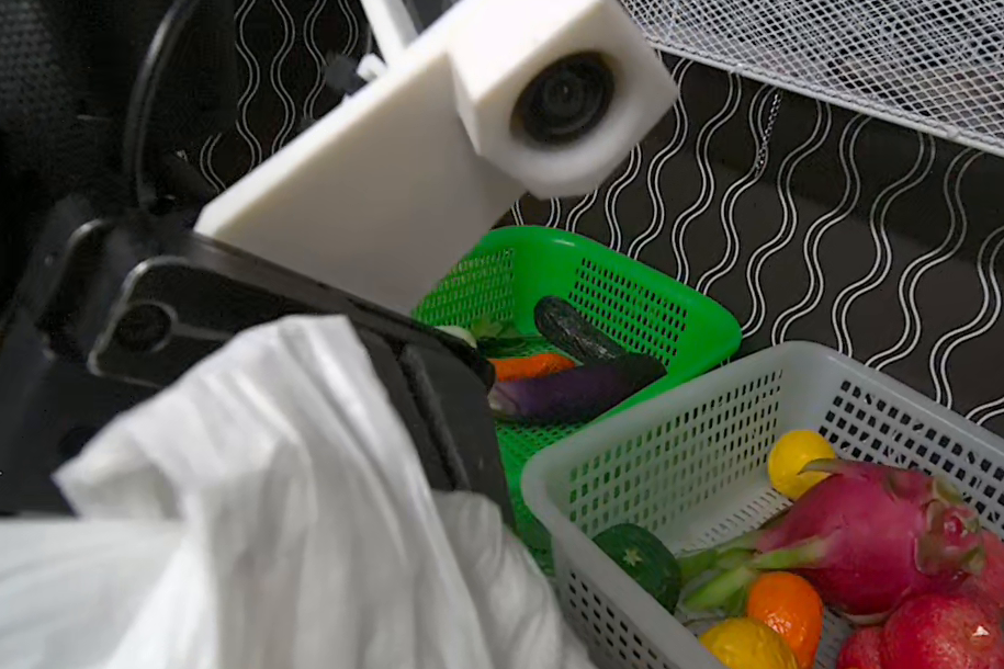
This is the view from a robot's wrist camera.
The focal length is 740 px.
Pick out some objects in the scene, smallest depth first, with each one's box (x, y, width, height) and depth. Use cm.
1. pink dragon fruit: [681, 461, 304, 162]; 42.4 cm
2. yellow lemon: [767, 430, 70, 70]; 58.9 cm
3. purple eggplant: [488, 354, 177, 70]; 62.8 cm
4. green plastic basket: [415, 227, 327, 342]; 71.6 cm

